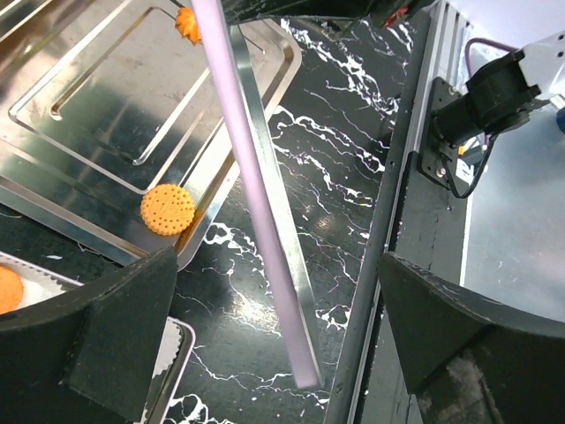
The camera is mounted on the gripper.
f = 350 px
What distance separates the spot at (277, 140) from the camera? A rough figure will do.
Approximately 41 centimetres.

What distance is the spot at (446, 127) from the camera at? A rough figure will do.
The spot at (446, 127) sits about 52 centimetres away.

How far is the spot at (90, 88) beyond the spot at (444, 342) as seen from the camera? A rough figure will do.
Close to 25 centimetres.

